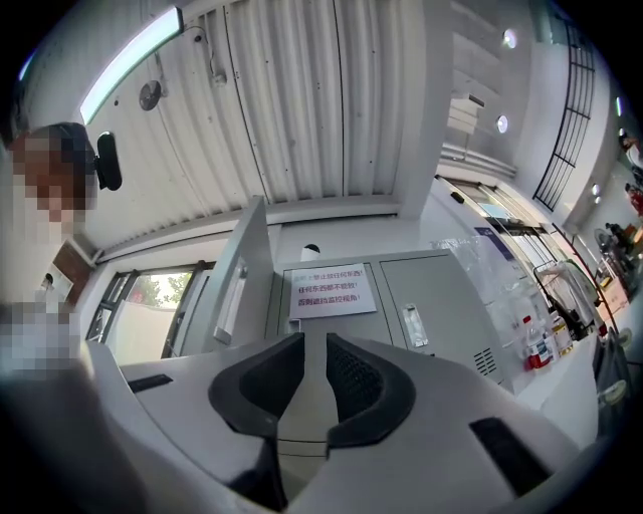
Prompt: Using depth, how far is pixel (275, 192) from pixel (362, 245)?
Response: 92.8cm

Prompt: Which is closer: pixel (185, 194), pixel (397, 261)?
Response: Pixel (397, 261)

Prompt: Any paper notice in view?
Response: Yes

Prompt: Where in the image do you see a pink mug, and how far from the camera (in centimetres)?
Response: I can't find the pink mug in this picture.

